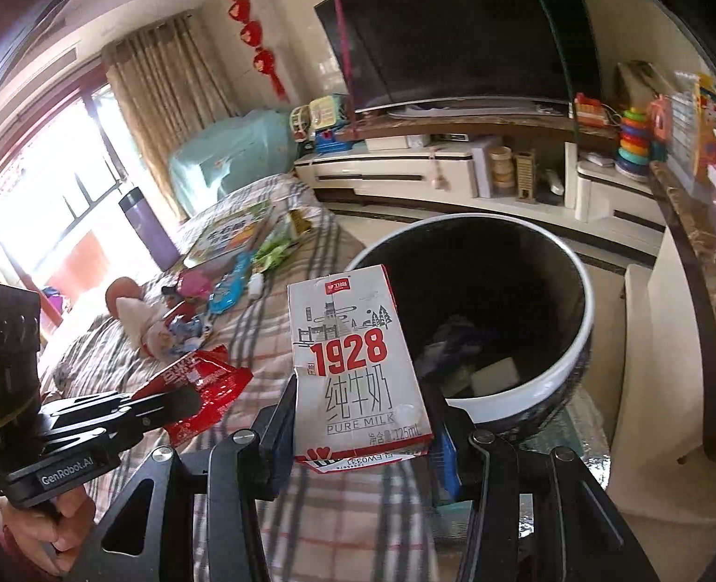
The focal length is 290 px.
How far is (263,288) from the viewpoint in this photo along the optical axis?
31.7 cm

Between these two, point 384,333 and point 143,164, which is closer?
point 384,333

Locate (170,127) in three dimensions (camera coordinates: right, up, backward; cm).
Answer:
(-157.4, 140.9, -174.9)

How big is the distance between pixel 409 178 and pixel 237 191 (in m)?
0.78

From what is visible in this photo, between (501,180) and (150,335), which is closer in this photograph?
(150,335)

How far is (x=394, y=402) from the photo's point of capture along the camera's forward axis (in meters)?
0.09

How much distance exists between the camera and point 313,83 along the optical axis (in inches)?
61.36

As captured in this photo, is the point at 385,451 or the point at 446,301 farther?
the point at 446,301

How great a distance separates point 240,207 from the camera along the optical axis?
1.934ft

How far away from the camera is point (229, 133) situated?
1671 mm

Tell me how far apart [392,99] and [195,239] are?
1.17 m

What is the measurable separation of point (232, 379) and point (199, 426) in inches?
1.53

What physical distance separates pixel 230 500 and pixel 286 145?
1.91 m

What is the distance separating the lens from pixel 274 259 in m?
0.32

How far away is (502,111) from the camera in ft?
2.72

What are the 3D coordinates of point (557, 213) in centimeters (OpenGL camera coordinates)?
(72.9, 29.7, -84.2)

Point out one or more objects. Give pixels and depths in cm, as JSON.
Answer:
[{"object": "snack wrapper", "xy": [201, 389], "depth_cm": 15.2}, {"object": "bin", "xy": [583, 333], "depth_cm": 13.1}, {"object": "TV cabinet", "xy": [402, 170], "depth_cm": 120.1}]

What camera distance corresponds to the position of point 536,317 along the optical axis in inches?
9.41
